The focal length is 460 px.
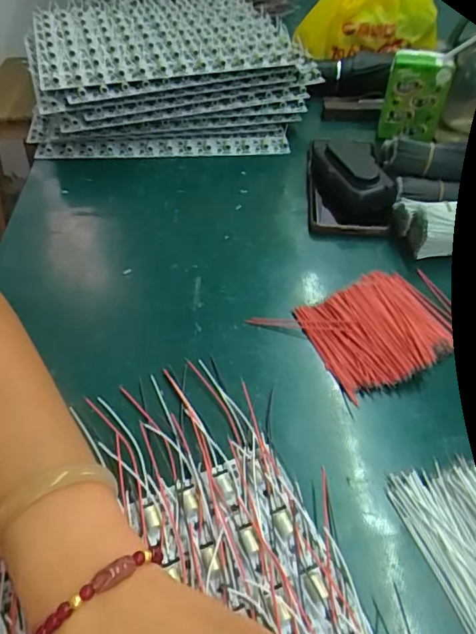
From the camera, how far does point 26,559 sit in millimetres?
200

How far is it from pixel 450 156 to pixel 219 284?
248 millimetres

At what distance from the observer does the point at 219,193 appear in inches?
18.97

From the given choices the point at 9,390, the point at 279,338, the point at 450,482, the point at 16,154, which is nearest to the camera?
the point at 9,390

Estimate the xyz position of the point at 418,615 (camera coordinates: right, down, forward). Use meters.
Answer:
(0.094, 0.156, 0.242)

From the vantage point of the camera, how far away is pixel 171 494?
278mm

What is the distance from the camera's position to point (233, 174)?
0.507m

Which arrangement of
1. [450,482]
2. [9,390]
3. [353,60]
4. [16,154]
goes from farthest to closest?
1. [16,154]
2. [353,60]
3. [450,482]
4. [9,390]

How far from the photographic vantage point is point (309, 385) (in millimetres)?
334

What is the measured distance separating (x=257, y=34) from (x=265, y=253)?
0.308 m

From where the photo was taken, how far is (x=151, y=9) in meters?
0.605

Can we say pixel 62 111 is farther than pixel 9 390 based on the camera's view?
Yes

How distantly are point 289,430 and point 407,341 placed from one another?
108 millimetres

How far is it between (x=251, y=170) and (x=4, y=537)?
0.421 m

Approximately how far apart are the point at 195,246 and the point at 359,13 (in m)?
0.430

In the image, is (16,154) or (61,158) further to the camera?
(16,154)

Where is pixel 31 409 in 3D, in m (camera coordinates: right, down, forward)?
(-0.110, 0.050, 0.247)

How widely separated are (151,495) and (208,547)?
0.152 feet

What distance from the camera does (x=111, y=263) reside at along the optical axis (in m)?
0.414

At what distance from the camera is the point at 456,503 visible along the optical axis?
0.274 metres

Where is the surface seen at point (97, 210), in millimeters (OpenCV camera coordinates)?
(-141, -107, 463)

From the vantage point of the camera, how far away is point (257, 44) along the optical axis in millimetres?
541

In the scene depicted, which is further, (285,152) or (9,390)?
(285,152)
